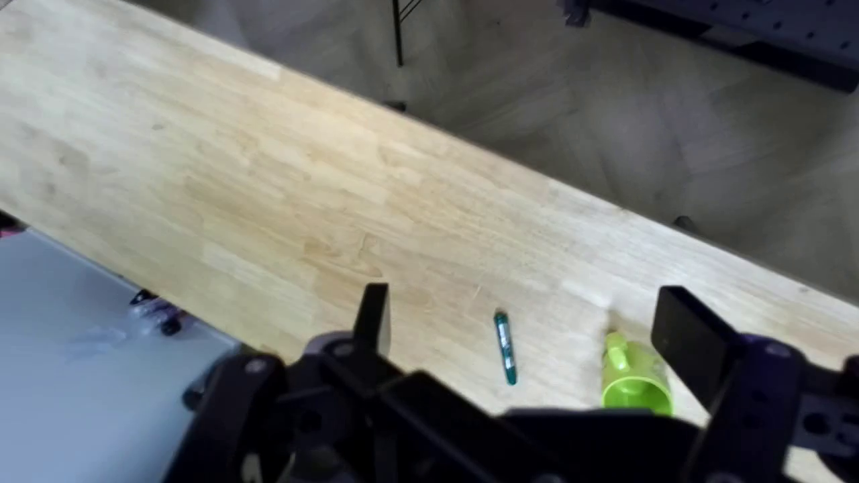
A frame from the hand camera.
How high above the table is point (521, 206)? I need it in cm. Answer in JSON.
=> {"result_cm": 0.0}
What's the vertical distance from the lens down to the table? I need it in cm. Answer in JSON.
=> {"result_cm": 66.7}
